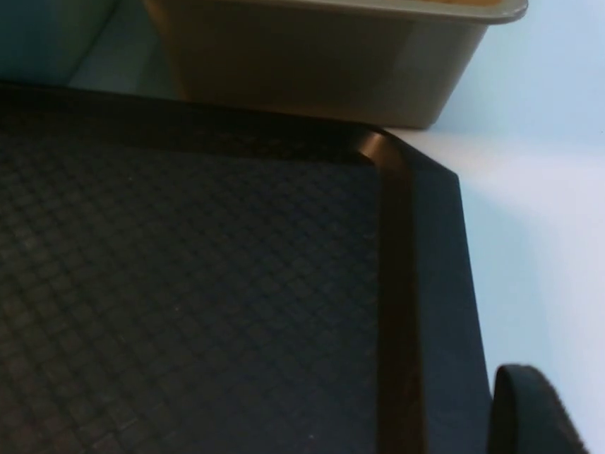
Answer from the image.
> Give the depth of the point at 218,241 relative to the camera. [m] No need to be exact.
~0.32 meters.
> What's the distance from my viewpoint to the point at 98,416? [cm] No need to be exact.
~24 centimeters.
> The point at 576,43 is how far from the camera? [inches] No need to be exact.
~20 inches.
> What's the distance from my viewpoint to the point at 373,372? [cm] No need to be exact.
~26 centimeters.
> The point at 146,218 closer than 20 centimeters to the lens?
No.
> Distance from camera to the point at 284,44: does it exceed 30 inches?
No.
